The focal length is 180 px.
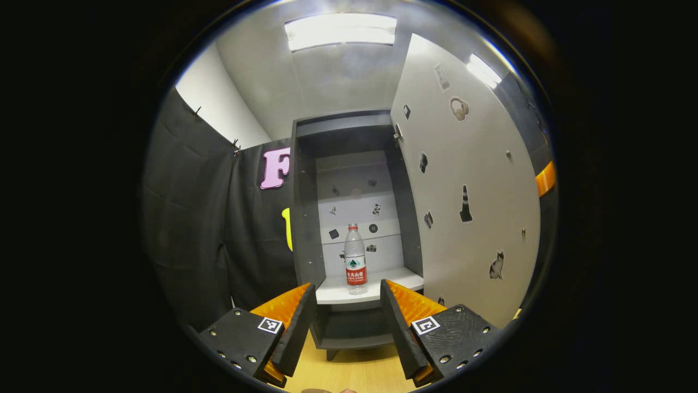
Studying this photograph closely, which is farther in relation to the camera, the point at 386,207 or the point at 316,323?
the point at 386,207

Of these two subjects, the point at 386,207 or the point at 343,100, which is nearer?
the point at 386,207

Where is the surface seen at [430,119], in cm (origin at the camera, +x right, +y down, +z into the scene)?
(17.6, -19.2, 30.5)

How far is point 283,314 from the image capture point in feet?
0.285

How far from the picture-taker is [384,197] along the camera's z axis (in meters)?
0.778

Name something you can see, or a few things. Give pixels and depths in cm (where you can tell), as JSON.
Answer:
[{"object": "clear bottle", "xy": [355, 256]}, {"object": "grey cabinet", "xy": [306, 218], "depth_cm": 57.9}, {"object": "wooden table", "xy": [355, 374]}, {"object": "white shelf", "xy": [403, 280], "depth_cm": 50.4}]

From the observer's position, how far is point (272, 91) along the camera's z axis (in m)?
2.152

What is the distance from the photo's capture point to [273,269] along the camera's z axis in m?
0.862

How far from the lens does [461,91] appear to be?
0.582 feet

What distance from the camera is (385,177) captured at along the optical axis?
2.628 ft

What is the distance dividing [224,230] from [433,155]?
4.214 feet

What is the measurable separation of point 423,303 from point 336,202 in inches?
27.37

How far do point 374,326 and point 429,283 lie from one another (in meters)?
0.326

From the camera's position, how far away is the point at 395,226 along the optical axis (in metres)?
0.747

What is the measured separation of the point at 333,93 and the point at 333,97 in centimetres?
10.9

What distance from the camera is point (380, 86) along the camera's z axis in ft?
7.283

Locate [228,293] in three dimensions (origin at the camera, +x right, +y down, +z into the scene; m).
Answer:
(-0.817, 0.737, 0.793)
